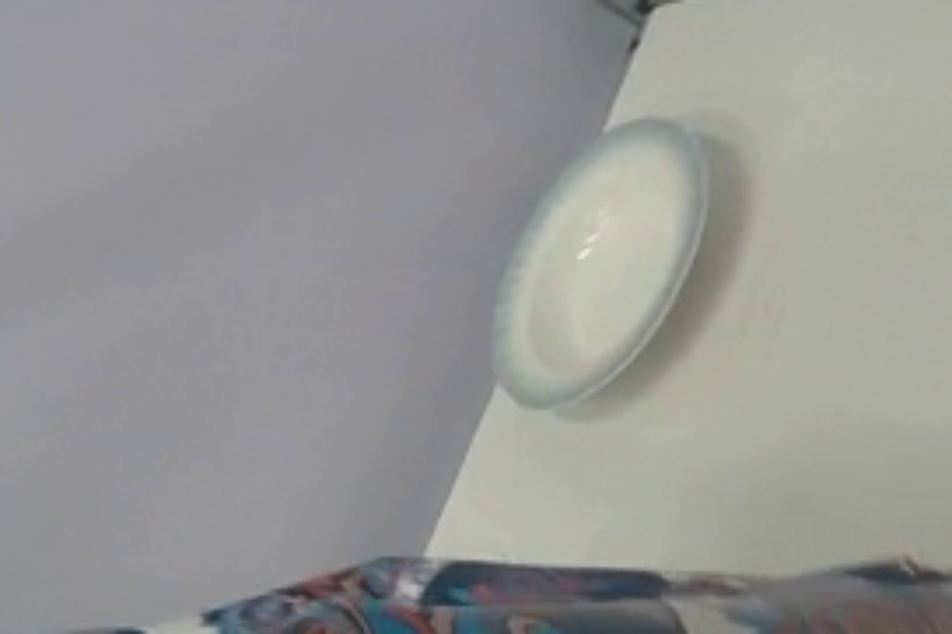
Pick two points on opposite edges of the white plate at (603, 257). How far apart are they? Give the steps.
Real size ≈ 20.5 cm
Edges: (523, 405), (674, 128)
Apparent size = √((674 − 523)² + (405 − 128)²) = 315 px
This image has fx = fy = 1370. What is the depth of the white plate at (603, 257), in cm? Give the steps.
Depth = focal length × real size ÷ apparent size = 1370 × 20.5 ÷ 315 = 89.2 cm
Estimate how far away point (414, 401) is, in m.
1.10
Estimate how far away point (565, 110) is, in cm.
109.7
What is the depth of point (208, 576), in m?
1.07
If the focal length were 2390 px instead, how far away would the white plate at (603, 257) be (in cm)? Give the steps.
Depth = focal length × real size ÷ apparent size = 2390 × 20.5 ÷ 315 = 155.5 cm
